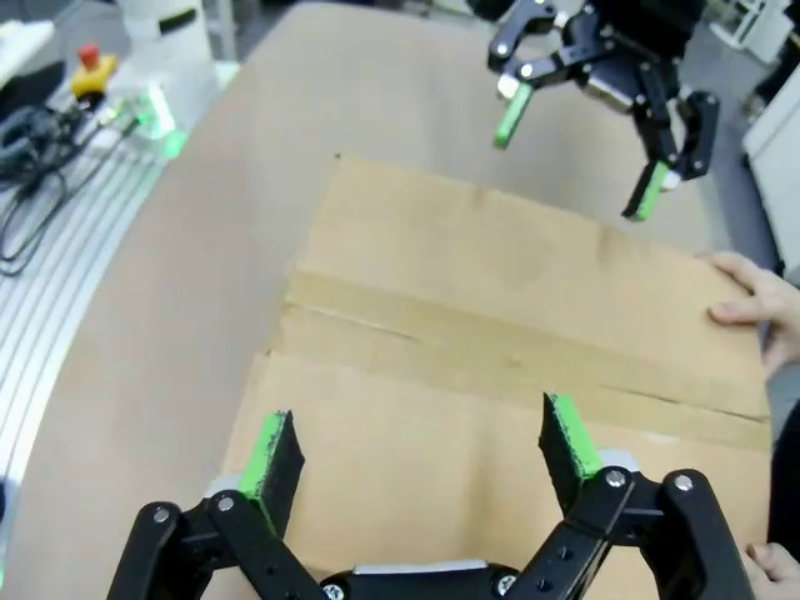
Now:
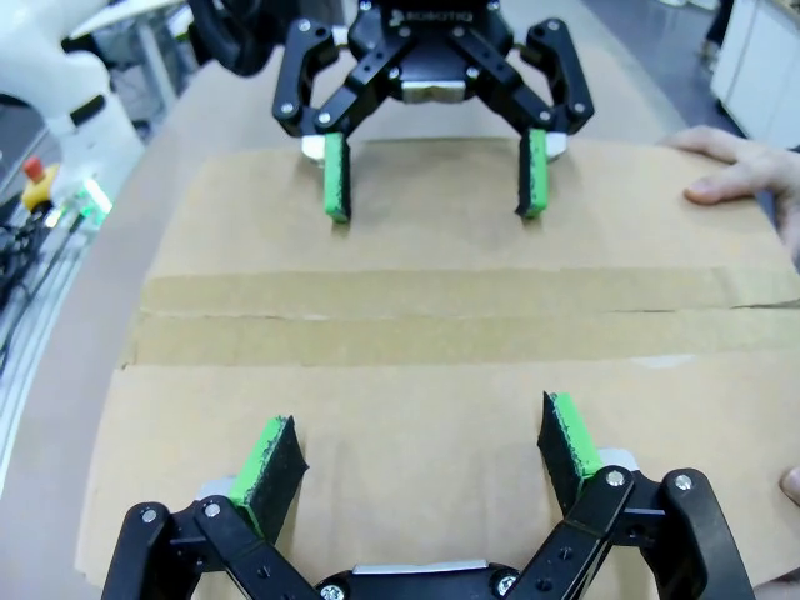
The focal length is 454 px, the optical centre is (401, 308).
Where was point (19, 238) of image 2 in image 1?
[61, 124]
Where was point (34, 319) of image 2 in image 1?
[67, 214]
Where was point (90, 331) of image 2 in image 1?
[163, 263]
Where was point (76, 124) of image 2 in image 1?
[162, 33]
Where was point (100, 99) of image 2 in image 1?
[192, 13]
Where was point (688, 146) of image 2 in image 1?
[722, 267]
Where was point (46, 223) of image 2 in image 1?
[98, 118]
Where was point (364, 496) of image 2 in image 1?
[458, 485]
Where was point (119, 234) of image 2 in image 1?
[198, 167]
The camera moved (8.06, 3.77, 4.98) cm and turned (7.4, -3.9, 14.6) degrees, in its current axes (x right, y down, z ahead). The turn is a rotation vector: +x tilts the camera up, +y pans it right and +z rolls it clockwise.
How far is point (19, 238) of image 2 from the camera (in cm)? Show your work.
Same point in image 1: (61, 124)
Lens distortion: too large to triangulate
Depth ≈ 57.7 cm
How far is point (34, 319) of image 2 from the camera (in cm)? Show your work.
Same point in image 1: (67, 214)
Lens distortion: too large to triangulate
Depth ≈ 49.0 cm
